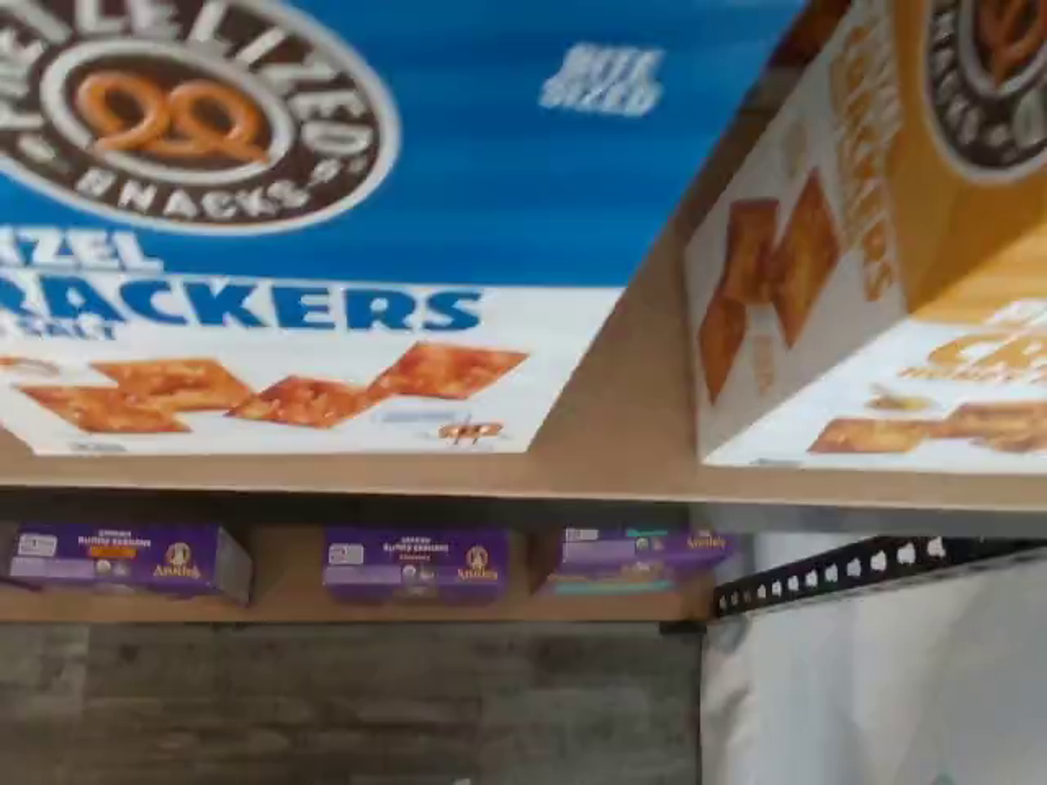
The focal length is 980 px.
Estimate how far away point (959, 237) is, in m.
0.166
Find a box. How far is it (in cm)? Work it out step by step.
Position in the image: (377, 565)
Edges: (326, 563), (508, 567)
Size in pixels = sqrt((508 - 326)^2 + (567 - 563)^2) = 182 px
Physical size: about 13.5 cm
Distance from the camera = focal length * physical size / size in pixels = 980 * 13.5 / 182 = 72.7 cm
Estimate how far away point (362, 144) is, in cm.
13.2
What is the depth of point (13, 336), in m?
0.193
